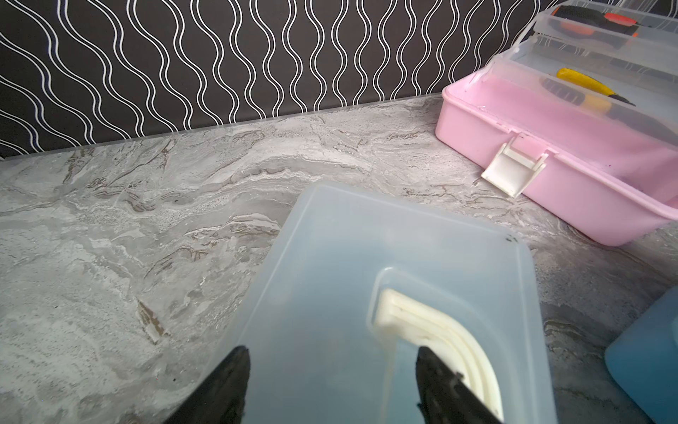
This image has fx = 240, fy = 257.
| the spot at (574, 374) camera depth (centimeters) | 19.4 |
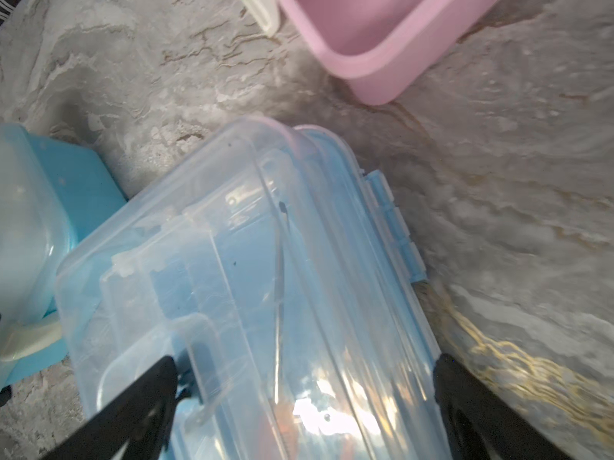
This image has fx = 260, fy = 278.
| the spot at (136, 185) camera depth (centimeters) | 27.9 |
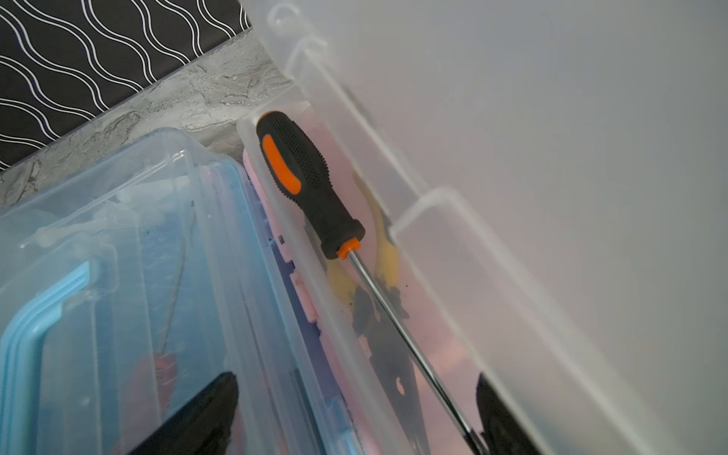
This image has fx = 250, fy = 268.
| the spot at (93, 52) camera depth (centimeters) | 33.1 |
